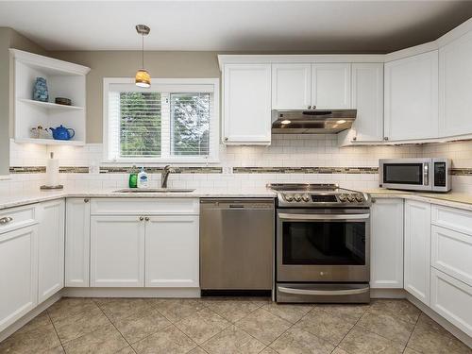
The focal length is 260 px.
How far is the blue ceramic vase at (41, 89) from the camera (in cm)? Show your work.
Opposite edges: (40, 76), (40, 101)
Physical size ≈ 25.4 cm
Size in pixels = 101 - 76 = 25 px
Distance = focal length · physical size / size in pixels = 260 · 25.4 / 25 = 264.2 cm
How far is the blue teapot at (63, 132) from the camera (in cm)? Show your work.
Opposite edges: (49, 130), (74, 130)
Physical size ≈ 26.9 cm
Size in pixels = 74 - 49 = 25 px
Distance = focal length · physical size / size in pixels = 260 · 26.9 / 25 = 279.8 cm
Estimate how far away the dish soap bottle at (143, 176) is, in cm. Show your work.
Opposite edges: (143, 167), (142, 188)
Physical size ≈ 23.5 cm
Size in pixels = √((143 - 142)² + (188 - 167)²) = 21 px
Distance = focal length · physical size / size in pixels = 260 · 23.5 / 21 = 291.0 cm
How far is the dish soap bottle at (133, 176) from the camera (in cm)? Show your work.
Opposite edges: (133, 165), (132, 188)
Physical size ≈ 25.9 cm
Size in pixels = √((133 - 132)² + (188 - 165)²) = 23 px
Distance = focal length · physical size / size in pixels = 260 · 25.9 / 23 = 292.8 cm
